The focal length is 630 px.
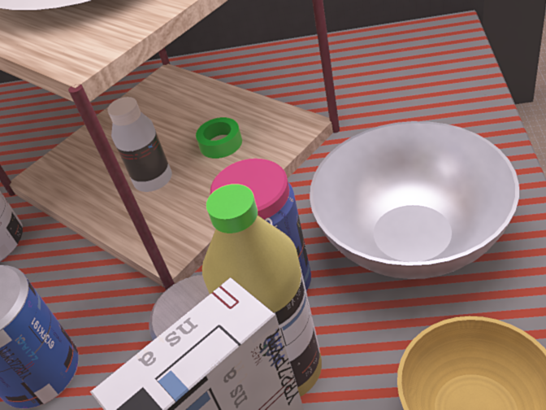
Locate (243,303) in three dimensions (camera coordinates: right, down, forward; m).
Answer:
(-0.016, 0.052, 0.336)

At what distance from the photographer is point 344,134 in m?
0.718

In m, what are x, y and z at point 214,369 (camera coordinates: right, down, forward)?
(-0.029, 0.081, 0.313)

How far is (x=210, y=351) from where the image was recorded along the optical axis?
318mm

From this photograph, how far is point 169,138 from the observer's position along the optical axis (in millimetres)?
745

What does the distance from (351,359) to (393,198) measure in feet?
0.589

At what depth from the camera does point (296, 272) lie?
1.394 feet

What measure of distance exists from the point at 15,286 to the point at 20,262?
189mm

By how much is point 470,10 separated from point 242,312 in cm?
66.8

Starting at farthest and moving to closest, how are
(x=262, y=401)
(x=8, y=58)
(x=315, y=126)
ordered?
(x=315, y=126)
(x=8, y=58)
(x=262, y=401)

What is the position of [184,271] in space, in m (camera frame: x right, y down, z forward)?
(-0.085, 0.063, 0.601)

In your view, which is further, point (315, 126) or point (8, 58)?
point (315, 126)

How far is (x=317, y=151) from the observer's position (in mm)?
706

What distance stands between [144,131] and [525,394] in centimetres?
41.8

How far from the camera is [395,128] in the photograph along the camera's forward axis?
2.018 ft

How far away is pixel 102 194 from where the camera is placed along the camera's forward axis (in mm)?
695

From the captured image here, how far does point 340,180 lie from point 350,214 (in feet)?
0.112

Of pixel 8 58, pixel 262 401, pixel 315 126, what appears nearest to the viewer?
pixel 262 401

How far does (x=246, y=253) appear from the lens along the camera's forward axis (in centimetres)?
39.8

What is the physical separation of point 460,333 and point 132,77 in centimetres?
59.5

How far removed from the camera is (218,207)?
38.8 centimetres
